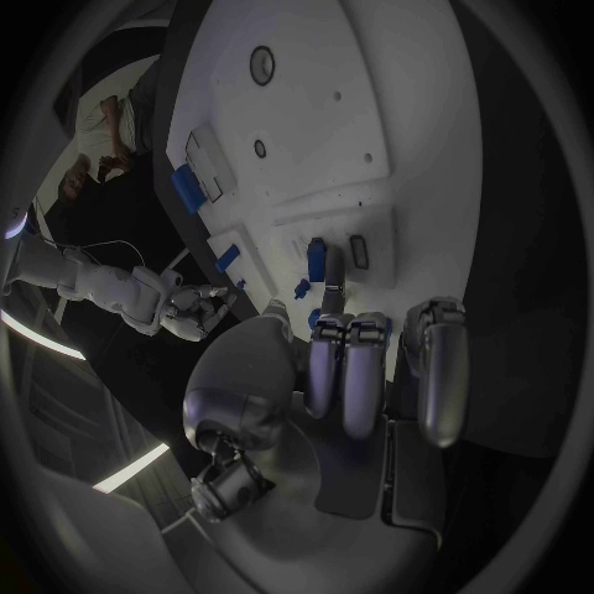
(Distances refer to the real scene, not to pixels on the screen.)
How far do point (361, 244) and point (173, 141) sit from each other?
0.309 metres

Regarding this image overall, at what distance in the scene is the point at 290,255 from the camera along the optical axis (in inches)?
6.90

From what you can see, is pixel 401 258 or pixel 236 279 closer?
pixel 401 258

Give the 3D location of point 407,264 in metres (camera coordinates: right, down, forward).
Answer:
(0.076, -0.019, 0.104)

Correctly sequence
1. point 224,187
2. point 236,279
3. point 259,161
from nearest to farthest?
point 259,161, point 224,187, point 236,279

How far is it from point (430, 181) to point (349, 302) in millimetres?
124

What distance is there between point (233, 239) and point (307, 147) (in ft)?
0.562

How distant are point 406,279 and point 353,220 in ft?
0.178

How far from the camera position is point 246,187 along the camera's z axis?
0.160 m

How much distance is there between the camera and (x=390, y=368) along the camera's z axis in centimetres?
20.0

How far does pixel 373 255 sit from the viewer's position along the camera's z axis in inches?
4.36

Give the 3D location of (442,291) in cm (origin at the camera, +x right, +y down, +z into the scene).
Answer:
(10.2, -0.4, 9.5)

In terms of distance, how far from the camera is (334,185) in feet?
0.315

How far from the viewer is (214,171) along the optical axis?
145mm

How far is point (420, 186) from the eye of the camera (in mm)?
70

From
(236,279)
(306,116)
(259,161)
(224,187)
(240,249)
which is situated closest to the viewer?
(306,116)

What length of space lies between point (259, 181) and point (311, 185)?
5.5 cm

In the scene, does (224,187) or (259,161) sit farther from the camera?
(224,187)

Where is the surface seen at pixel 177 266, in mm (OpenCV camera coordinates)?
(-1048, -218, 1211)

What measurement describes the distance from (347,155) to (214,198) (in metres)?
0.160

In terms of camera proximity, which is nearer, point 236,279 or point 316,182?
point 316,182

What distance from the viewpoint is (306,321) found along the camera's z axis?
28.2 centimetres

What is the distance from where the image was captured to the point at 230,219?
0.222 m
